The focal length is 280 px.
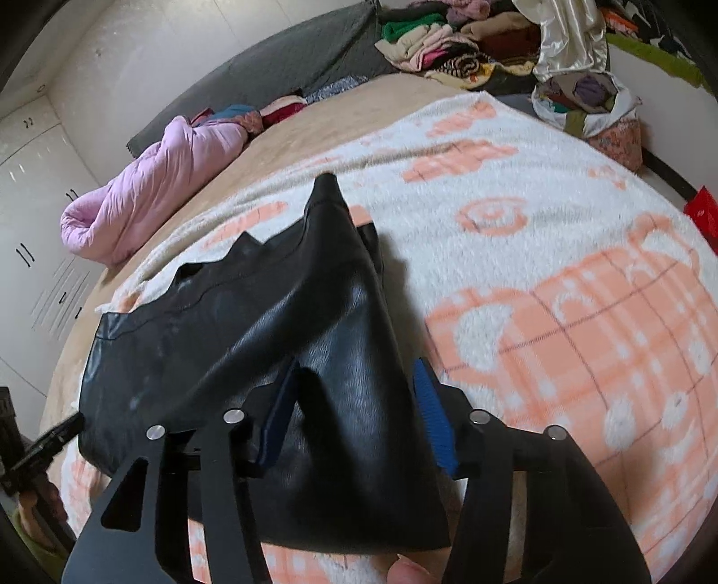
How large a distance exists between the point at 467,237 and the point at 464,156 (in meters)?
0.153

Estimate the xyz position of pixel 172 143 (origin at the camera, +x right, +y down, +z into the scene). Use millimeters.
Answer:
(-687, -563, 733)

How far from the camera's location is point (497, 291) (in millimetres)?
162

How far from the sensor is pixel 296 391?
0.111 meters

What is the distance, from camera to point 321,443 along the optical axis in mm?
105

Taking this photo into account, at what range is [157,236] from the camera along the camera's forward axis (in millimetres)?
744

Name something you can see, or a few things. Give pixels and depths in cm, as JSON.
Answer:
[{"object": "garment", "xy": [251, 324], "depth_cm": 15.0}]

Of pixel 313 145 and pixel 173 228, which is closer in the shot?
pixel 313 145

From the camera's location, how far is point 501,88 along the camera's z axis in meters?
0.912

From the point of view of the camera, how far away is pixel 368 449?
96mm

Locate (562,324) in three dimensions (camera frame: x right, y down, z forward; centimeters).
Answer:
(12.1, 1.7, 12.8)

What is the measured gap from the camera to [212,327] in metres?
0.177

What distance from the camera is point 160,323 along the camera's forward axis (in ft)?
0.730

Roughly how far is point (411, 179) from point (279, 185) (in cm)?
25.0

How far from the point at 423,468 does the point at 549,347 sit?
0.097m

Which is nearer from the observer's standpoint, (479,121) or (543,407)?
(543,407)

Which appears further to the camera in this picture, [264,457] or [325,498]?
[325,498]

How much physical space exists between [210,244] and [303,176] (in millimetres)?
196
